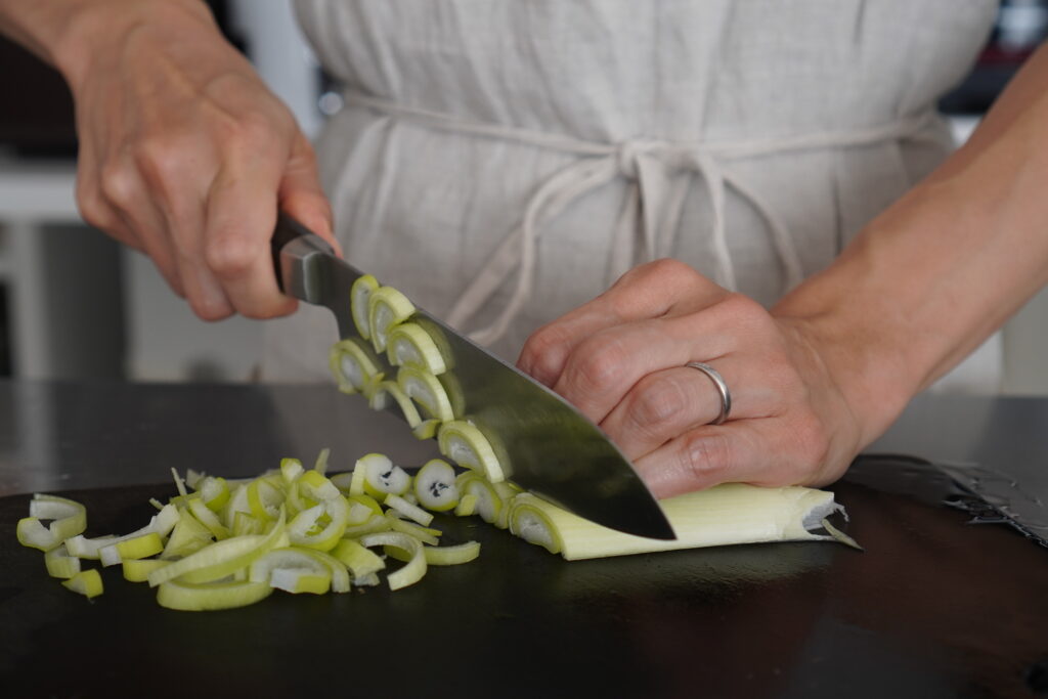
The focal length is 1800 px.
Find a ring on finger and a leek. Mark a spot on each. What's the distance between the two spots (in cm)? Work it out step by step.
Ring on finger: pixel (718, 389), depth: about 62.5 cm
Leek: pixel (686, 518), depth: about 63.0 cm
Gap in the image plane: about 4.7 cm
Depth gap = 63.0 - 62.5 = 0.5 cm
Distance = sqrt(gap in the image plane^2 + depth gap^2) = sqrt(4.7^2 + 0.5^2) = 4.7 cm
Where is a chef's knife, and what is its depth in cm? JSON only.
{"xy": [494, 403], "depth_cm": 63.5}
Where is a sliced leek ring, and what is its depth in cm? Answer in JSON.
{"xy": [211, 595], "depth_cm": 57.7}
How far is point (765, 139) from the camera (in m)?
0.806
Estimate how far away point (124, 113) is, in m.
0.774
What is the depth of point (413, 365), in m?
0.667
